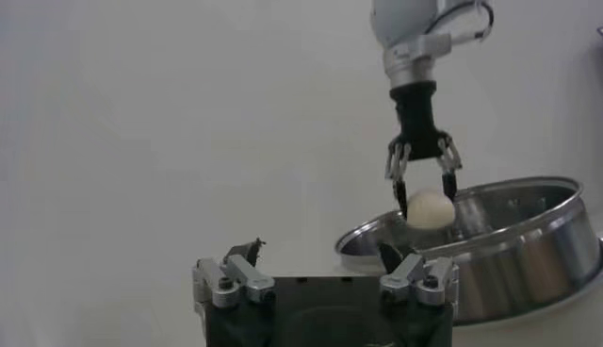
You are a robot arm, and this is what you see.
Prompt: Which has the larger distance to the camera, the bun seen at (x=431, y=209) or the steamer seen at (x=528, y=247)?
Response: the bun

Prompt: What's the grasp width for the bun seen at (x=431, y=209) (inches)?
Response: 2.4 in

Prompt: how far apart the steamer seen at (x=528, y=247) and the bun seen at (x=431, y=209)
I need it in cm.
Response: 16.2 cm

